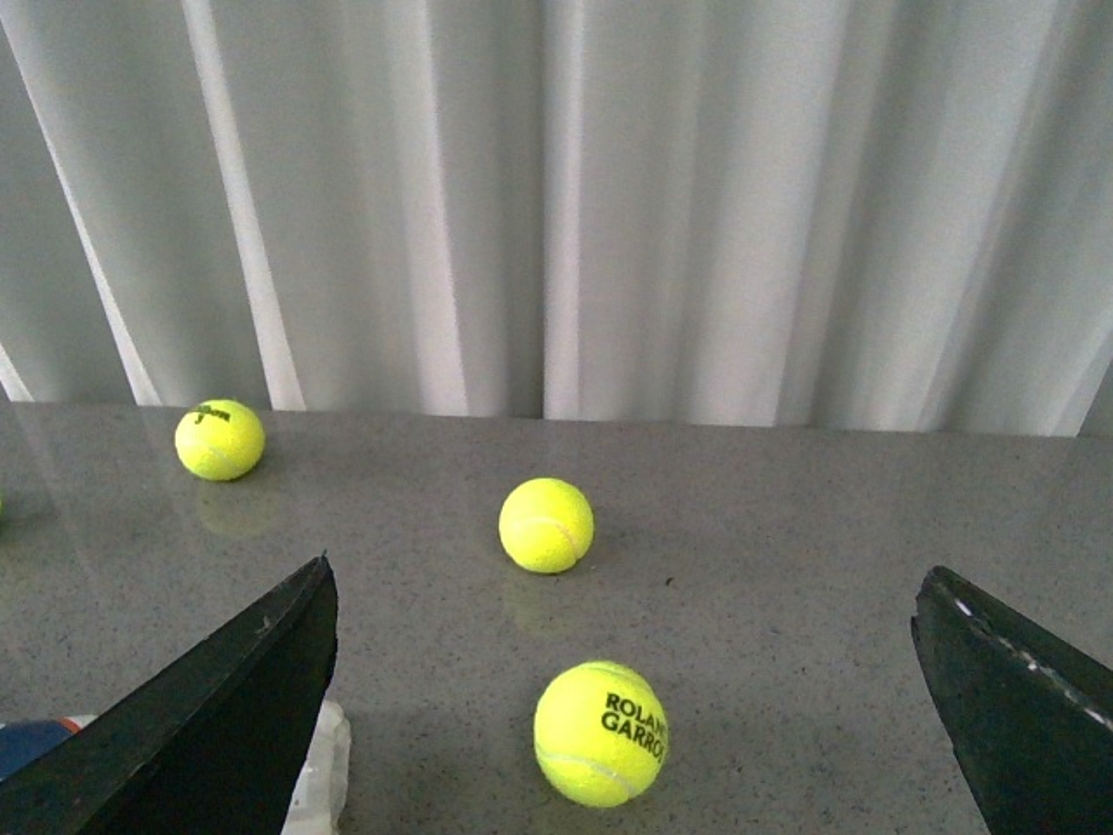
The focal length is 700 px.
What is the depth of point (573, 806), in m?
0.356
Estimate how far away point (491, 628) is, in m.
0.465
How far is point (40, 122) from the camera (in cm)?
55.9
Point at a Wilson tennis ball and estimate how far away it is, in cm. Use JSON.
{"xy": [218, 439], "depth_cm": 57.6}
